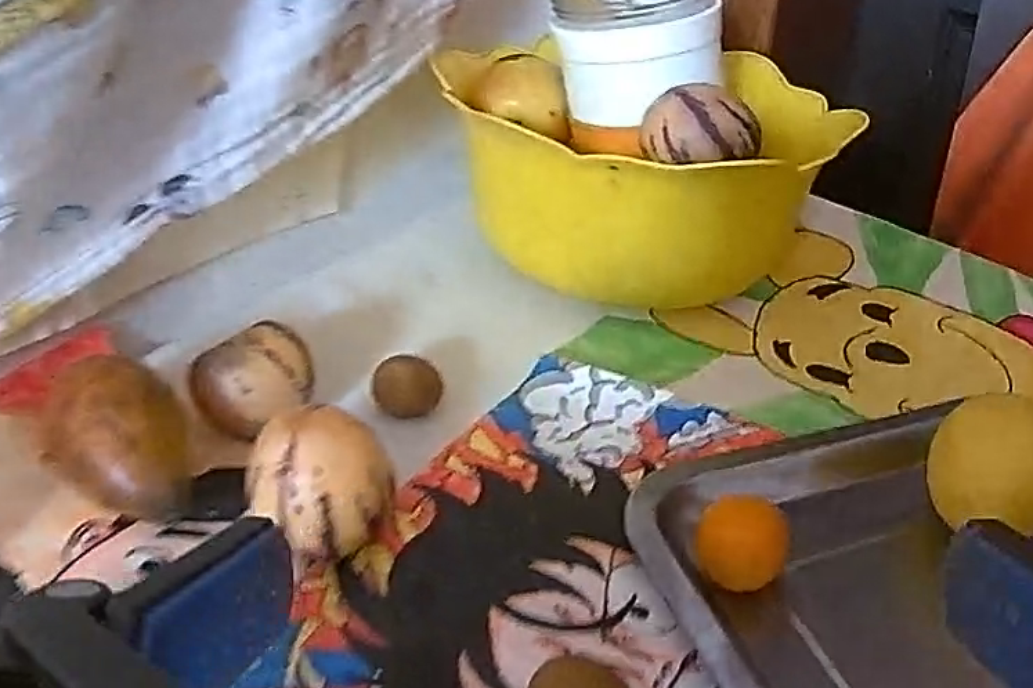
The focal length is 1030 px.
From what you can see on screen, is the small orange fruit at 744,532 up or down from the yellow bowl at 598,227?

down

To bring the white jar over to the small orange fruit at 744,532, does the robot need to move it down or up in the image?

down

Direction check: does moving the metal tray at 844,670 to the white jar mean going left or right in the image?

left

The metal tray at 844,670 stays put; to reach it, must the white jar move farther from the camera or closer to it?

closer

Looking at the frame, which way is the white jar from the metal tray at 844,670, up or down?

up

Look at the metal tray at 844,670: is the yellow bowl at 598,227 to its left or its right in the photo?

left

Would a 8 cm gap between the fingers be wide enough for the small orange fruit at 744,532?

yes

